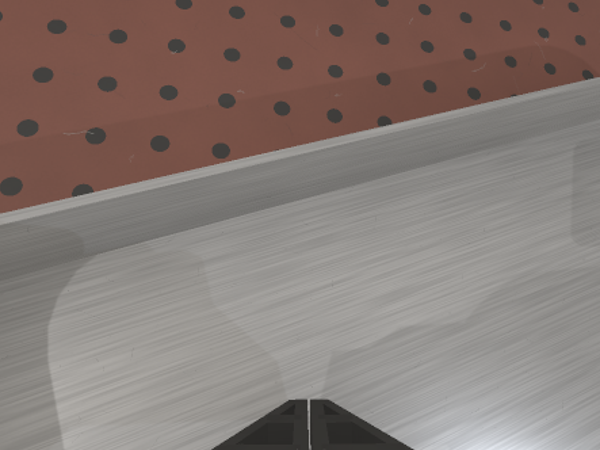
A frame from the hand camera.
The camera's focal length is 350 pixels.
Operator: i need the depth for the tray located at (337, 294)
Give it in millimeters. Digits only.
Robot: 114
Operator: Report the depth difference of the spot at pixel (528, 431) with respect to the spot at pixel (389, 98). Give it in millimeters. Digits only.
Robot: -32
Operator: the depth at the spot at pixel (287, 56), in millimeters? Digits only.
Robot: 141
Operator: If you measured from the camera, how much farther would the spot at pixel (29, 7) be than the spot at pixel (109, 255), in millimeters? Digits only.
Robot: 22
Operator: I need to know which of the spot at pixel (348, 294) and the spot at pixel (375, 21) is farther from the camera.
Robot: spot at pixel (375, 21)
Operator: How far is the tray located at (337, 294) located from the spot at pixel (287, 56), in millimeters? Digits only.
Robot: 96
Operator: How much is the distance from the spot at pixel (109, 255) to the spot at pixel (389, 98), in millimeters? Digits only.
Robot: 118
